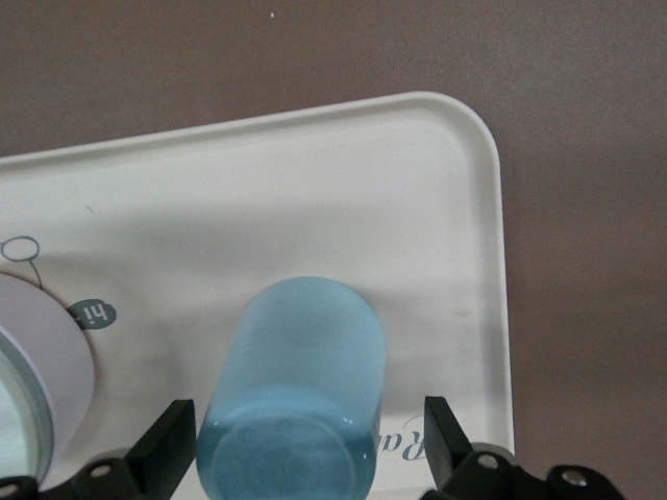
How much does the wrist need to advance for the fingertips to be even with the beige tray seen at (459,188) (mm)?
about 23 millimetres
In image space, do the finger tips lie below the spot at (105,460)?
no
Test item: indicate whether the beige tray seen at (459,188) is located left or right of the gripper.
right
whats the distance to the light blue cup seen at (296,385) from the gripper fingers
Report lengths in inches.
about 2.1 inches
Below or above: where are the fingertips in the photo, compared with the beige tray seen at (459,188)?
below
